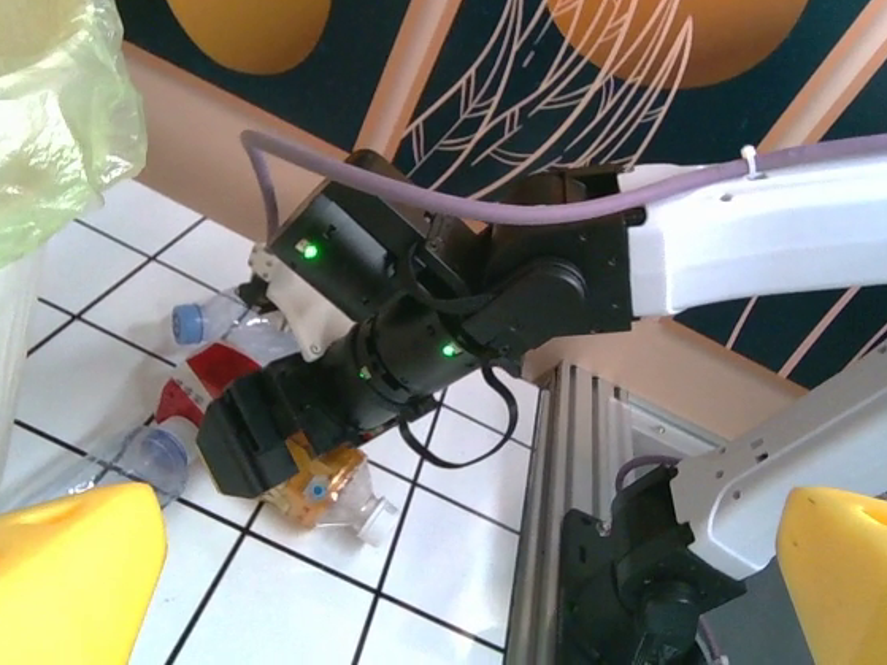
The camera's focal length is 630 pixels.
**Question:** In the direction the gripper is pointing, how far off is the bottle at (153, 454)?
a. 0.11m
b. 0.05m
c. 0.53m
d. 0.24m
**Answer:** d.

**Question:** camera to the bin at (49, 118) distance pls
a. 0.48m
b. 0.19m
c. 0.30m
d. 0.76m
**Answer:** b.

**Question:** can u tell if the bottle at (153, 454) is left or right of gripper
a. right
b. left
**Answer:** b.

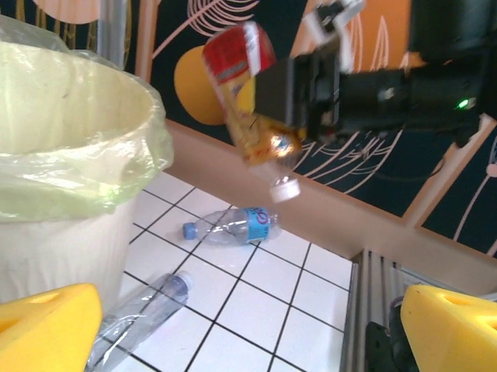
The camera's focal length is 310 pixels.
**Question:** In the direction the gripper is pointing, how far off is the bin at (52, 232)?
a. 0.08m
b. 0.24m
c. 0.14m
**Answer:** c.

**Question:** can u tell if the bin is left or right of gripper
a. right
b. left
**Answer:** b.

